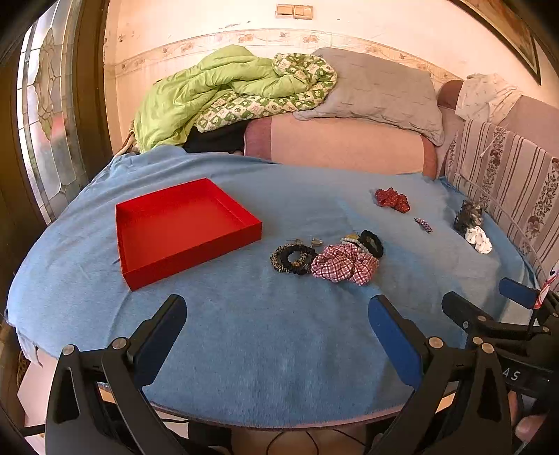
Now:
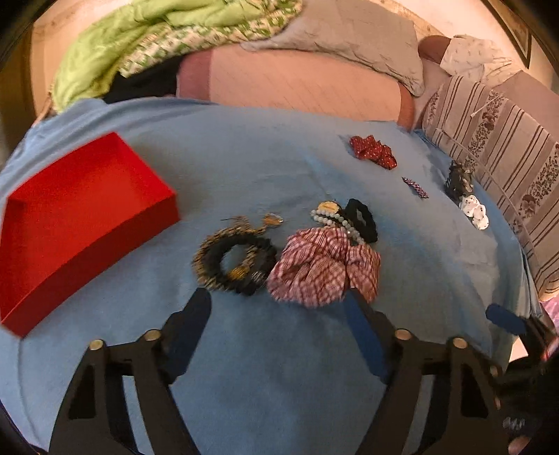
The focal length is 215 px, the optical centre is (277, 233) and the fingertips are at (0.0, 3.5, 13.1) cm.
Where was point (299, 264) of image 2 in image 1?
[327, 257]
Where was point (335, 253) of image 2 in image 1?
[349, 255]
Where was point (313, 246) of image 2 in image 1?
[337, 251]
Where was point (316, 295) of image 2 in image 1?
[335, 272]
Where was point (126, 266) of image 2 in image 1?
[225, 259]
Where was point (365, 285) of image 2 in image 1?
[364, 270]
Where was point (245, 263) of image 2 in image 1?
[300, 259]
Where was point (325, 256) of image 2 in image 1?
[343, 256]
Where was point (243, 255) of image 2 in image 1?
[299, 256]
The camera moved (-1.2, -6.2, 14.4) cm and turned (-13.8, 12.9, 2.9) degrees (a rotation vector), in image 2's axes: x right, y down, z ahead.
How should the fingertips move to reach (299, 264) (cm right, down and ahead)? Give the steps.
Match in image 1: (327, 257)
Lens distortion: small
Without the rotation = (327, 257) rotated by (13.8, -12.9, -2.9) degrees = (277, 204)
Shift in y = 204 − 264 = -60 px
Pixels from centre = 204 − 233 = -29 px
Depth = (focal length × move down − pixels from centre × move ahead) ÷ shift = (215 × (-6.2) − (-29) × 14.4) ÷ (-60) = (-1333 − (-417.6)) ÷ (-60) = -915.4 ÷ (-60) = 15.3 cm
Right of the camera = (x − centre x) × depth ÷ focal length = (299 − 277) × 15.3 ÷ 215 = 1.6 cm
Down from the camera = (y − centre y) × depth ÷ focal length = (264 − 233) × 15.3 ÷ 215 = 2.2 cm
Offset = (right, down, depth) − fingertips = (1.6, 2.2, 15.3) − (0.0, 3.5, 13.1) = (1.6, -1.3, 2.2) cm
Between the fingers? no
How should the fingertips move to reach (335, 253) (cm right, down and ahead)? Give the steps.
Match in image 1: (349, 255)
Lens distortion: small
Without the rotation = (349, 255) rotated by (13.8, -12.9, -2.9) degrees = (298, 201)
Shift in y = 201 − 253 = -52 px
Pixels from centre = 201 − 233 = -32 px
Depth = (focal length × move down − pixels from centre × move ahead) ÷ shift = (215 × (-6.2) − (-32) × 14.4) ÷ (-52) = (-1333 − (-460.8)) ÷ (-52) = -872.2 ÷ (-52) = 16.8 cm
Right of the camera = (x − centre x) × depth ÷ focal length = (335 − 277) × 16.8 ÷ 215 = 4.5 cm
Down from the camera = (y − centre y) × depth ÷ focal length = (253 − 233) × 16.8 ÷ 215 = 1.6 cm
Offset = (right, down, depth) − fingertips = (4.5, 1.6, 16.8) − (0.0, 3.5, 13.1) = (4.5, -1.9, 3.7) cm
Between the fingers? no
